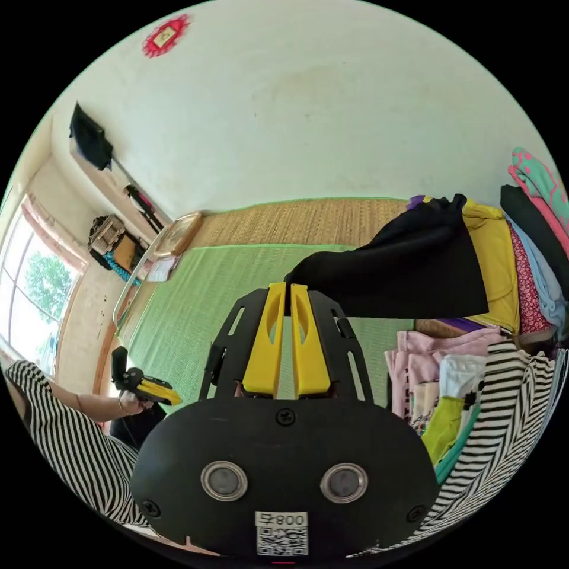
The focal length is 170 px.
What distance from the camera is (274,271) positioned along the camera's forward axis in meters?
0.598

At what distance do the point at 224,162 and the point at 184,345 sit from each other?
0.865 meters

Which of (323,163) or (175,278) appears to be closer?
(323,163)

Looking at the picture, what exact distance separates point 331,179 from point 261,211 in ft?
1.280

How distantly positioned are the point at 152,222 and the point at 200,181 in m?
0.895

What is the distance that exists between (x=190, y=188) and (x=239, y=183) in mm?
396

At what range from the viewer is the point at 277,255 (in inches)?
24.69

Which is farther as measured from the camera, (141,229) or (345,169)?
(141,229)

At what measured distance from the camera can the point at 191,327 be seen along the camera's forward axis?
2.044ft

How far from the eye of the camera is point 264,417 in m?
0.044

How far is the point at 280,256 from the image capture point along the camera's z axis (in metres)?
0.618

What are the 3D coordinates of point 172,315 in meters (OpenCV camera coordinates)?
(-0.566, 0.129, 0.708)

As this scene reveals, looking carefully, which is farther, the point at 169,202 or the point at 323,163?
the point at 169,202

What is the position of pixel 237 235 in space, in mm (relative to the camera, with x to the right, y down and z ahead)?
(-245, -267, 791)

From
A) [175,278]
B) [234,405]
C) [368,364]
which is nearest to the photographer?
[234,405]

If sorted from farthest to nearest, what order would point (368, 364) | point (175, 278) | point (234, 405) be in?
point (175, 278) > point (368, 364) > point (234, 405)

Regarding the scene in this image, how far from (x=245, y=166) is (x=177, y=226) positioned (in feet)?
2.593

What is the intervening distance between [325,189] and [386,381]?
74.7cm

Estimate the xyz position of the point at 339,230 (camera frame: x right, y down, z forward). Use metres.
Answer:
(0.197, -0.215, 0.578)

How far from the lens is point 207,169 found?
0.706m

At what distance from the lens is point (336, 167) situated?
0.545 metres

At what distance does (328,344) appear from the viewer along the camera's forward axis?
75 millimetres

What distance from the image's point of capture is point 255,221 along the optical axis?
79.2 cm
